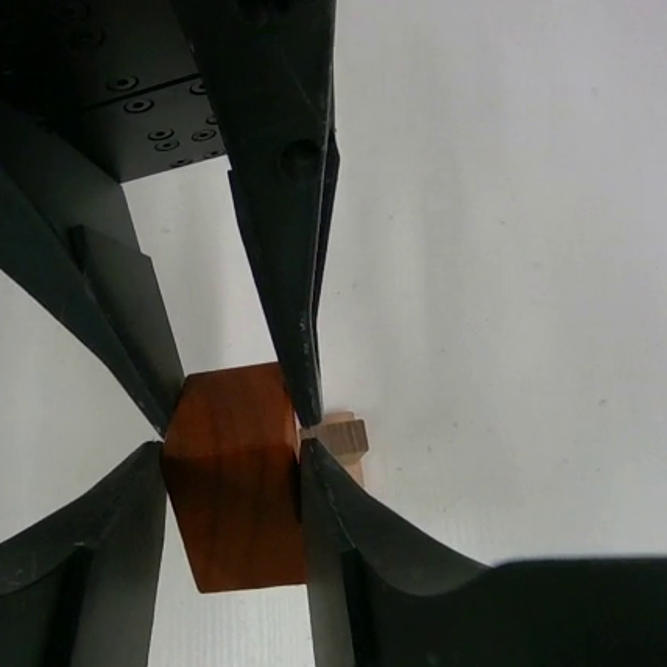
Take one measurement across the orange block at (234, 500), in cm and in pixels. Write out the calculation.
Physical span ≈ 5.6 cm
Opposite edges: (221, 372), (244, 589)
Apparent span = √((244 - 221)² + (589 - 372)²) = 218 px
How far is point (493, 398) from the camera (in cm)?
34.9
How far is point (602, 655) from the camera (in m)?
0.031
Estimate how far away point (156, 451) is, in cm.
13.6
